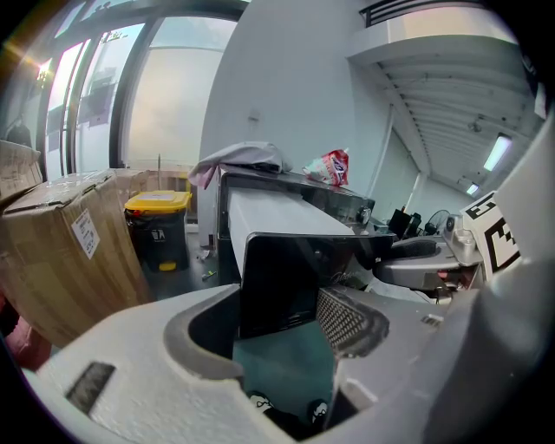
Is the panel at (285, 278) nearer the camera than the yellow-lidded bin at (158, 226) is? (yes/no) Yes
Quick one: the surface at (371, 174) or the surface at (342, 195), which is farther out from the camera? The surface at (371, 174) is further away.
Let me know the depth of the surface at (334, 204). Approximately 33.8 centimetres.
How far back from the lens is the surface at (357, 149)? Estimated at 141.1 centimetres.
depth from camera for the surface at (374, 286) That's 109.2 centimetres.
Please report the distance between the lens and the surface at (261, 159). About 36.7 centimetres.
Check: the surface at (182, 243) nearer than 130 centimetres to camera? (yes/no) Yes
